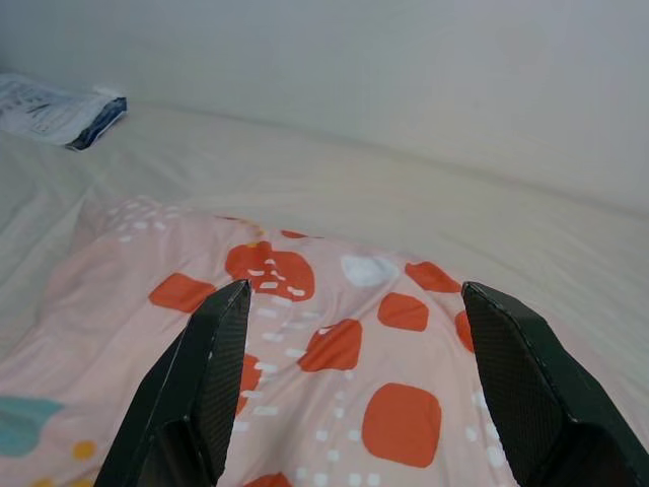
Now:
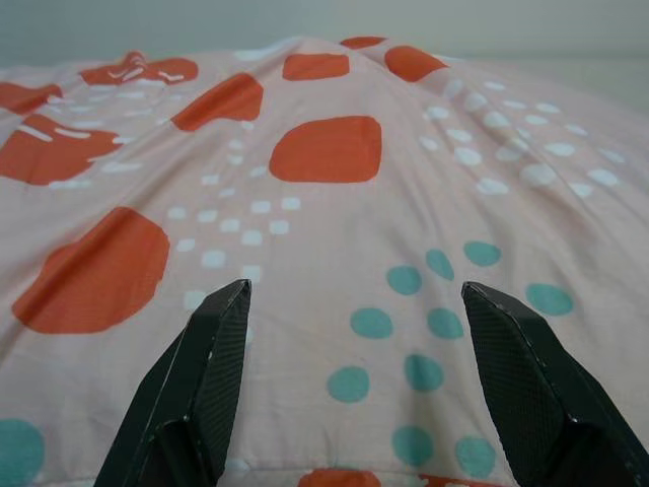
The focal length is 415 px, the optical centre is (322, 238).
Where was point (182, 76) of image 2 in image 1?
[300, 292]
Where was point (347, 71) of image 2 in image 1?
[426, 331]
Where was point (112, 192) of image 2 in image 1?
[255, 447]
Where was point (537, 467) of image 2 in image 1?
on the gripper
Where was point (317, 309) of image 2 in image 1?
out of view
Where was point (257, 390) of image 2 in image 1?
out of view
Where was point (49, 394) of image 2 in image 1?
out of view
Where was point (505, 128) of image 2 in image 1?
hidden
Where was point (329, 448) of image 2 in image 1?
out of view
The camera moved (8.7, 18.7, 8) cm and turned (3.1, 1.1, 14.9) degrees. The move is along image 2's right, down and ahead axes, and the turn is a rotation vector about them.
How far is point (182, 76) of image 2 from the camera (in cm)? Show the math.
Match in image 1: (300, 292)
Lens distortion: small
Corrected for the turn = (300, 292) rotated by (-3.1, -1.1, -14.9) degrees = (310, 320)
Shift in y = 320 - 76 = 244 px
Pixels from centre = 320 - 238 = 82 px
Depth = (focal length × move down - pixels from centre × move ahead) / shift = (415 × 18.7 - 82 × 8) / 244 = (7760.5 - 656) / 244 = 7104.5 / 244 = 29.1 cm
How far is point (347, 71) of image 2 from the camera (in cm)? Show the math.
Match in image 1: (426, 331)
Lens distortion: small
Corrected for the turn = (426, 331) rotated by (-3.1, -1.1, -14.9) degrees = (442, 325)
Shift in y = 325 - 71 = 254 px
Pixels from centre = 325 - 238 = 87 px
Depth = (focal length × move down - pixels from centre × move ahead) / shift = (415 × 18.7 - 87 × 8) / 254 = (7760.5 - 696) / 254 = 7064.5 / 254 = 27.8 cm
